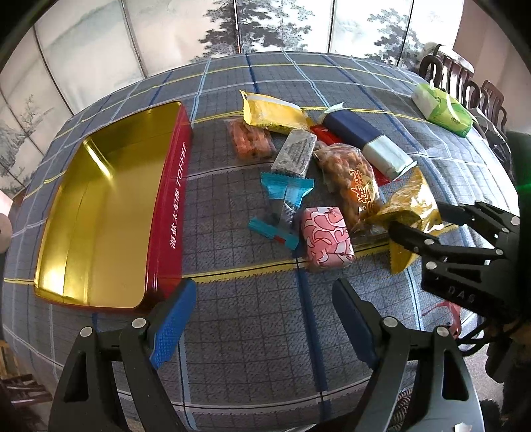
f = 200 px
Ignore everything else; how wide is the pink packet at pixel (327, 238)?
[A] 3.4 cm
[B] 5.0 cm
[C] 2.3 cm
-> A
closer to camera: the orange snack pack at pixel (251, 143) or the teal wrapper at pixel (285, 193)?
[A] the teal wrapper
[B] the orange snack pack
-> A
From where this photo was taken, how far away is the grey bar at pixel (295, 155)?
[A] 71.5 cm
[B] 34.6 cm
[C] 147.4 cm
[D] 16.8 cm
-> D
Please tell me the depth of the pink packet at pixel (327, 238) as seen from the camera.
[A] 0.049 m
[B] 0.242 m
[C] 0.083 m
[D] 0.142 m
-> D
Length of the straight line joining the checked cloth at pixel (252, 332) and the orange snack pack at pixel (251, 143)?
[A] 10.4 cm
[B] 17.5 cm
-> B
